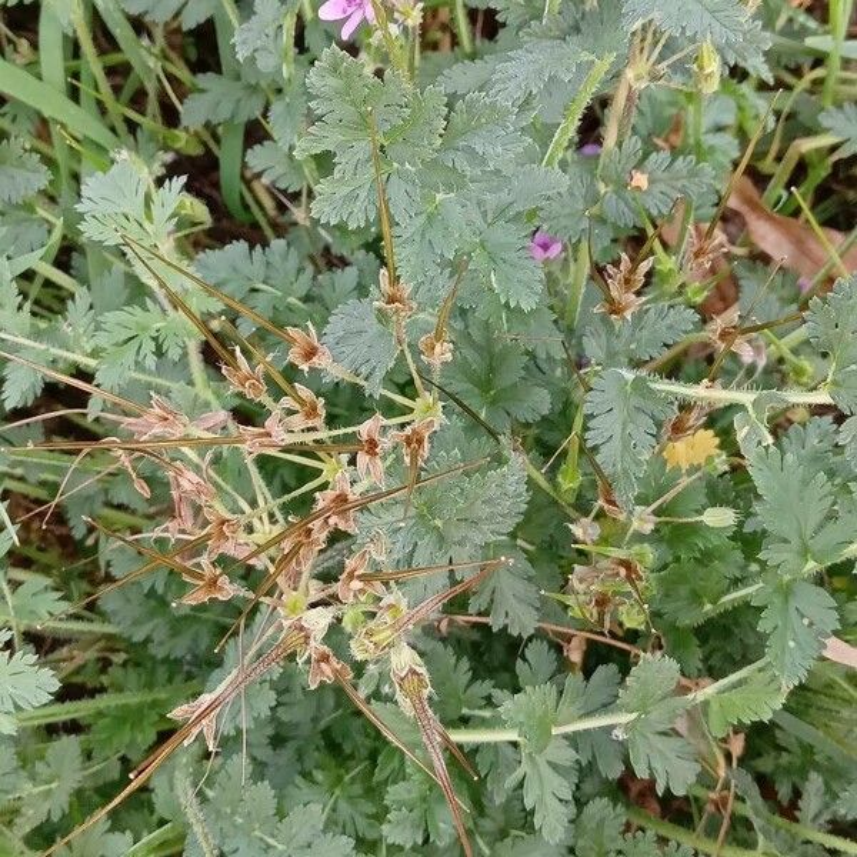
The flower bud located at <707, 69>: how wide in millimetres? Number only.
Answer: 5
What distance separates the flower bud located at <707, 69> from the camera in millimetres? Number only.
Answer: 301
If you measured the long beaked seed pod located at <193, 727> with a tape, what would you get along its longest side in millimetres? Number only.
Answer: 61
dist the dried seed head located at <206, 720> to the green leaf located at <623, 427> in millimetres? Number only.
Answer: 96
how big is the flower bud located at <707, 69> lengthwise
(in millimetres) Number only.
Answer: 10
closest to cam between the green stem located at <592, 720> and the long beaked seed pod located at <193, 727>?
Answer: long beaked seed pod
